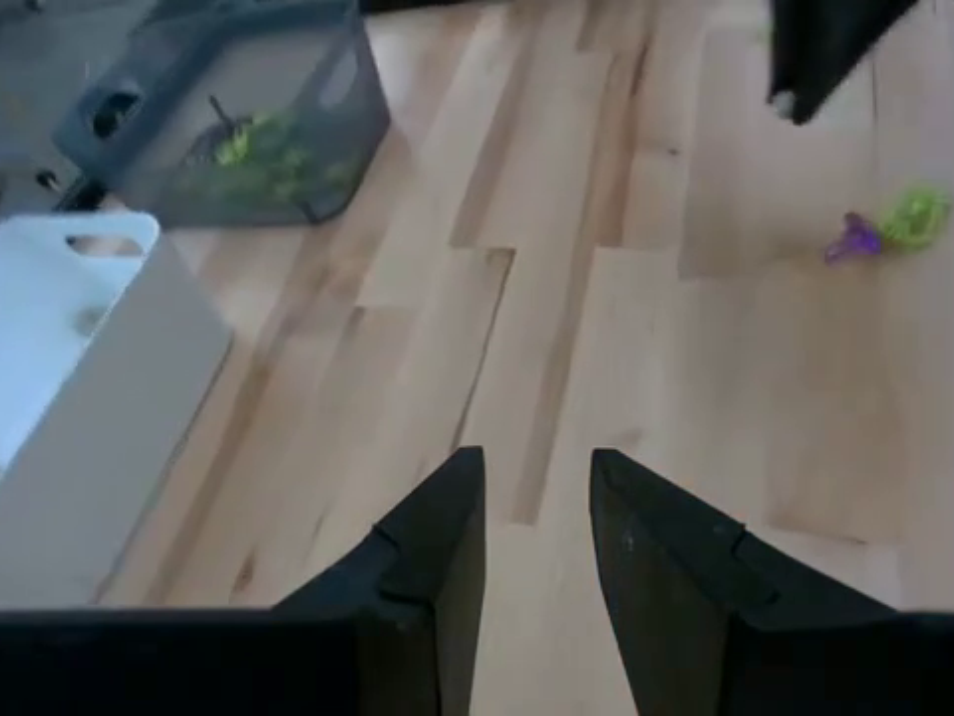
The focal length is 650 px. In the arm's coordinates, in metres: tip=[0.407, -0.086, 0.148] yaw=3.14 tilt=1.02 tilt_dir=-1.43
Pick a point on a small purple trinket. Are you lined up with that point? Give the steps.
Small purple trinket: pixel (861, 237)
Spot straight below the gripper: (607, 675)
Gap right in the picture ≈ 0.141 m
Gap up in the picture ≈ 0.176 m
Picture right, in the arm's axes = (cos(yaw), sin(yaw)) = (cos(3.14), sin(3.14)) = (-1.000, 0.002)
Picture up, in the arm's axes = (-sin(yaw), cos(yaw)) = (-0.002, -1.000)
Move = gap right * picture right + gap up * picture up = 0.141 * (-1.000, 0.002) + 0.176 * (-0.002, -1.000) = (-0.141, -0.176) m
Goal = tip + move = (0.407, -0.086) + (-0.141, -0.176) = (0.266, -0.262) m
Distance to move = sqrt((-0.141)^2 + (-0.176)^2) = 0.226 m
Lined up (within 0.02 m)? 0.226 >= 0.02, so no
